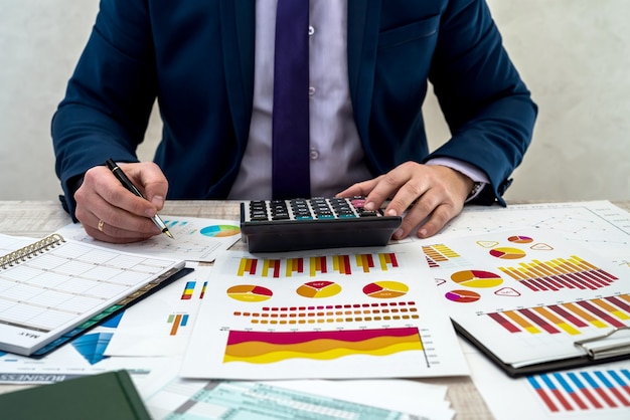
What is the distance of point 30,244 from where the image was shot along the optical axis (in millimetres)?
641

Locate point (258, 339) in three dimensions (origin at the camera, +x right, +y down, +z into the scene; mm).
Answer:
(-44, 99, 462)

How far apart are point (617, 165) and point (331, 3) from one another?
1107 mm

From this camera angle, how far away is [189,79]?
910 millimetres

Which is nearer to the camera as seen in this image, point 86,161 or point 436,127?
point 86,161

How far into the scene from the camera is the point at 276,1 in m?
0.87

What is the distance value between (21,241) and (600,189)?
148 cm

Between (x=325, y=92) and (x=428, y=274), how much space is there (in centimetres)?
42

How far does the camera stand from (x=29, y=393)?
0.39 m

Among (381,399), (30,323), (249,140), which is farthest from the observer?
(249,140)

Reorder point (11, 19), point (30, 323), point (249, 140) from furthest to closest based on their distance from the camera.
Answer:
point (11, 19)
point (249, 140)
point (30, 323)

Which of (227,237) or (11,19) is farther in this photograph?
(11,19)

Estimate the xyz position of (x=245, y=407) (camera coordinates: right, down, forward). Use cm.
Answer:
(-4, 13, 38)

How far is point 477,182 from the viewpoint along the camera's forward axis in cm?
82

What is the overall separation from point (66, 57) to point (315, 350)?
1370 mm

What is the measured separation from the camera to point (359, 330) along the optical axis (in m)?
0.47

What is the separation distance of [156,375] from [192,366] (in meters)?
0.03

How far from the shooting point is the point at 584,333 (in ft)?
1.50

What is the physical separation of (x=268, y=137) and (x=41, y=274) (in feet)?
1.43

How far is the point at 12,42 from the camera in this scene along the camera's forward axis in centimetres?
151

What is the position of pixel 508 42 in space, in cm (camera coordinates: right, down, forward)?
(49, -43, 153)

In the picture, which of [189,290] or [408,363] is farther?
[189,290]

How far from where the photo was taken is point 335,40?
0.89 meters
